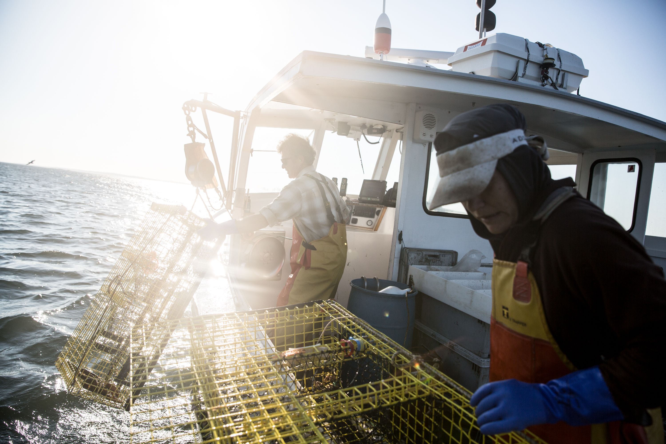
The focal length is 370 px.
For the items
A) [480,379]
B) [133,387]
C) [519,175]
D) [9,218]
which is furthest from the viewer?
[9,218]

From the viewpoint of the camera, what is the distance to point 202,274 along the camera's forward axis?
2.94m

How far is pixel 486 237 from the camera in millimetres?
1291

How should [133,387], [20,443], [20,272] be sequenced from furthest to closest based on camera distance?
[20,272]
[20,443]
[133,387]

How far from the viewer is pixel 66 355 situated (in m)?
2.89

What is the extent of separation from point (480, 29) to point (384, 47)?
3.86 feet

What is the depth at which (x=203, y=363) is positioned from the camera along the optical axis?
64.0 inches

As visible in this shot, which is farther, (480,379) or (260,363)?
(480,379)

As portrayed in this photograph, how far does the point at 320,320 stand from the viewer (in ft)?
7.68

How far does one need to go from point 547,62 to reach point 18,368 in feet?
24.4

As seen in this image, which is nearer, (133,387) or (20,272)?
(133,387)

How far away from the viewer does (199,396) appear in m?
1.44

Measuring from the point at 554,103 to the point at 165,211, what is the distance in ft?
11.6

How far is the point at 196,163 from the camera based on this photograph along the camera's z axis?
4172 mm

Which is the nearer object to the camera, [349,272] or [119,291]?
[119,291]

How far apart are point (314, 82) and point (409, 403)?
280 cm

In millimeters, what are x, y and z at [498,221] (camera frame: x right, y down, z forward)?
(493, -2, 1090)

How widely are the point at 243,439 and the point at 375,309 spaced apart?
205 cm

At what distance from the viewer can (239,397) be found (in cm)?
145

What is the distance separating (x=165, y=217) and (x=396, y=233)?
7.55 ft

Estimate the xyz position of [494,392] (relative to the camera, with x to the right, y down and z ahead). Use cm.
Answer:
(44, 46, 99)

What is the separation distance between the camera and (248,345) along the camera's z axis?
6.29 feet

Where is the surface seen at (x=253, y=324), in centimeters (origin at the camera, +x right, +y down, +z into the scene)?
(-45, 59, 210)
